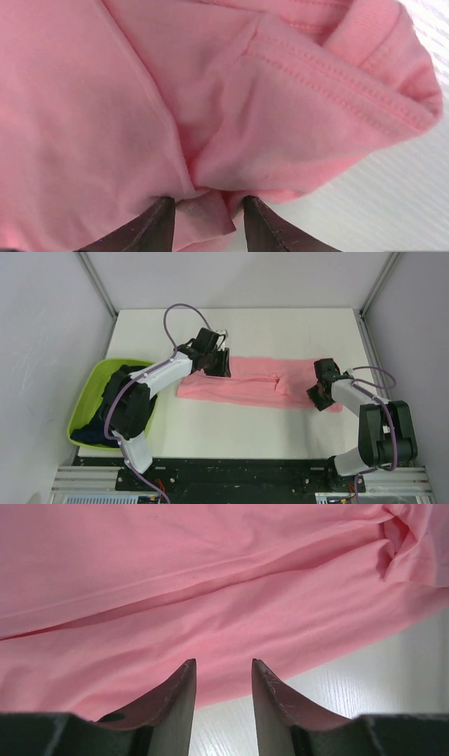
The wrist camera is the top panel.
Am I, at my fingertips, closer than 0.1 metres to the tee located at (x=102, y=98)? Answer yes or no.
Yes
